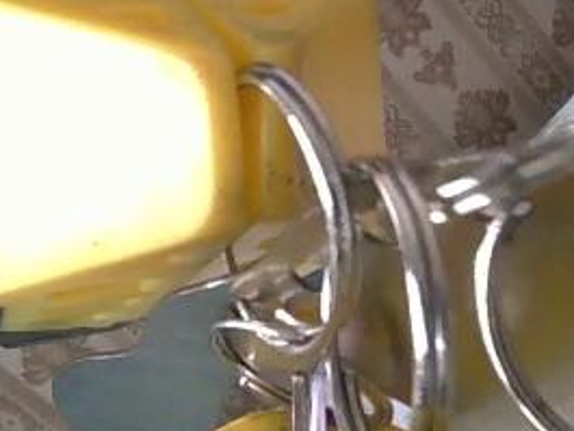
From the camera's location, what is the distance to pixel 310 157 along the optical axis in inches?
2.69

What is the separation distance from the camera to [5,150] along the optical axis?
0.254 feet

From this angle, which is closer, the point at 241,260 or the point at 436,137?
the point at 241,260

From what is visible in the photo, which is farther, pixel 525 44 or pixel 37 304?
pixel 525 44

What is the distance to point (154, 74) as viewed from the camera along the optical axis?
68 millimetres

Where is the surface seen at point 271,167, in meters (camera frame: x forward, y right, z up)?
(0.069, -0.001, 0.004)

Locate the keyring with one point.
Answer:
(429, 306)

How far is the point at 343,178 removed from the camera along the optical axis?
7.0cm

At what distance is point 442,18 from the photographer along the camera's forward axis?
772 mm

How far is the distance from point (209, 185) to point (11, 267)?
0.92 inches

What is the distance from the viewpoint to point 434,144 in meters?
0.80

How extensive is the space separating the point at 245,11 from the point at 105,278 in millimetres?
28

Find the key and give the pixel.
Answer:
[312,423]

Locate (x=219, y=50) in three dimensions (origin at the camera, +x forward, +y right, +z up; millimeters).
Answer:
(68, -5, 13)

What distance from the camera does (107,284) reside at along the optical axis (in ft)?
0.25

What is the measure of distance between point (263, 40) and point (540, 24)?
787 millimetres

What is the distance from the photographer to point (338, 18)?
3.35 inches

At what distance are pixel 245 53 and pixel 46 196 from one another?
2.2 centimetres
